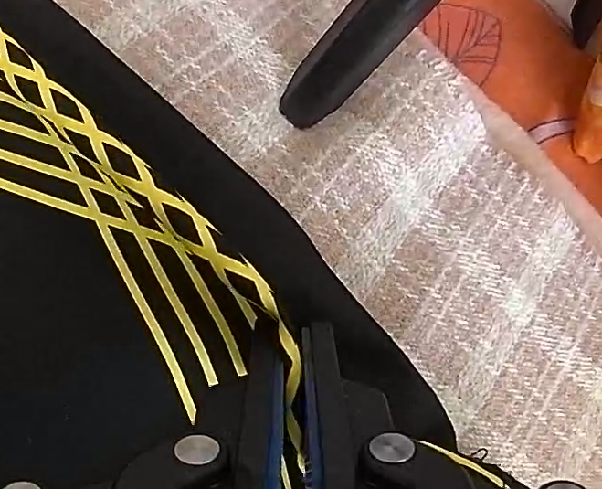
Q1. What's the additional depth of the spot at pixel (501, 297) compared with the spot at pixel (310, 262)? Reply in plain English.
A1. With the spot at pixel (310, 262) set to zero depth, the spot at pixel (501, 297) sits at 22 mm.

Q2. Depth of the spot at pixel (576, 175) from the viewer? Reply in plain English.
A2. From the lens, the spot at pixel (576, 175) is about 190 mm away.

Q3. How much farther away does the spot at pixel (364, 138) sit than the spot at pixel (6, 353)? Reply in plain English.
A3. Measured from the camera, the spot at pixel (364, 138) sits behind the spot at pixel (6, 353) by 39 mm.

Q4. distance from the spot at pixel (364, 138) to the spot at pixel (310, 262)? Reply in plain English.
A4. The estimated distance from the spot at pixel (310, 262) to the spot at pixel (364, 138) is 41 mm.

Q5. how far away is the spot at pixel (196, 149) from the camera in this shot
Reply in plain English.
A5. The range from the camera to the spot at pixel (196, 149) is 140 mm.

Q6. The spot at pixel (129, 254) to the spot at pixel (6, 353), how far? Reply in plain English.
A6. The estimated distance from the spot at pixel (6, 353) to the spot at pixel (129, 254) is 38 mm.

